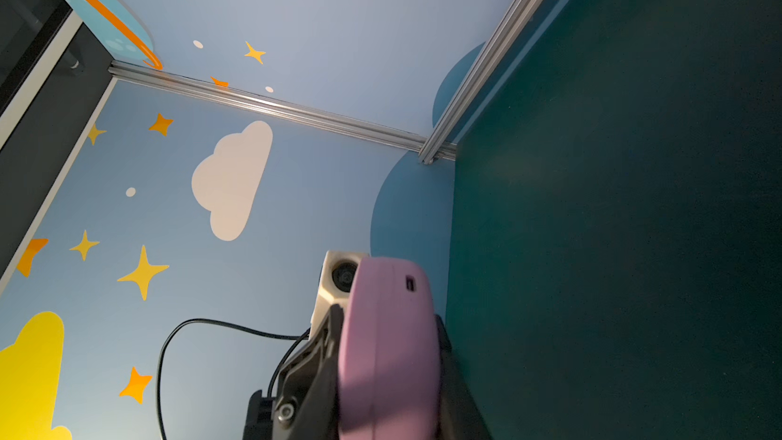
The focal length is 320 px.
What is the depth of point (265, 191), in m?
0.797
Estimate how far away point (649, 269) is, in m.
0.286
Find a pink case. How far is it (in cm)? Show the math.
Position in the image: (390, 336)
Edge pixels: (338, 357), (439, 357)
Size in pixels = 439 - 338 = 101 px
Physical size ≈ 2.6 cm
Depth = focal length × physical size / size in pixels = 320 × 2.6 / 101 = 8.2 cm
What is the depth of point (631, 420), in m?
0.275
